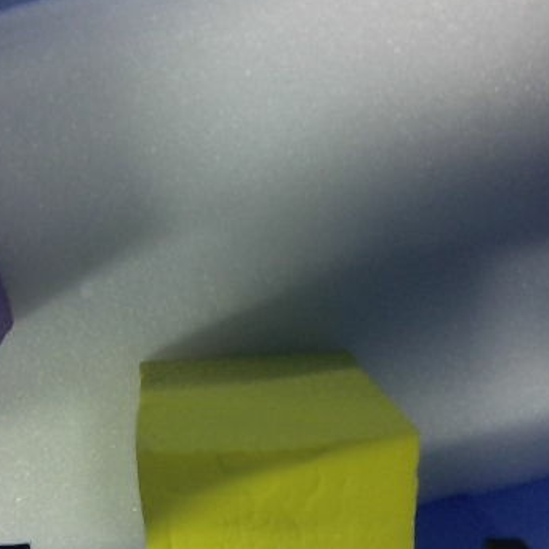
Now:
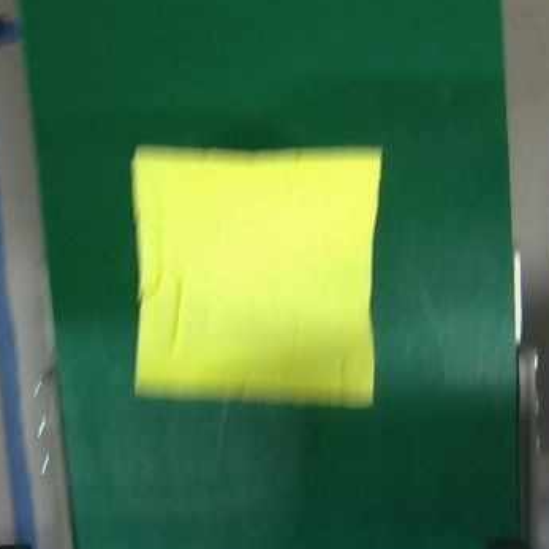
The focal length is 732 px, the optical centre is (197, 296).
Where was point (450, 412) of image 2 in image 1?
out of view
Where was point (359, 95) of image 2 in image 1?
out of view
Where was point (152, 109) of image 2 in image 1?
out of view
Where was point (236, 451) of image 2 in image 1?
out of view
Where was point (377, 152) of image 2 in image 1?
out of view
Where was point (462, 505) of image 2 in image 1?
out of view
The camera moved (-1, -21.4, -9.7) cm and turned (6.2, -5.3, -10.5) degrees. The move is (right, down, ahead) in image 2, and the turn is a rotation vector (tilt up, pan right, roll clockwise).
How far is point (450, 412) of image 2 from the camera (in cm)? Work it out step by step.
In image 1: out of view, so can't triangulate
Estimated depth: about 22.9 cm
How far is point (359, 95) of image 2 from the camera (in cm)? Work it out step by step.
In image 1: out of view, so can't triangulate
Estimated depth: about 22.0 cm
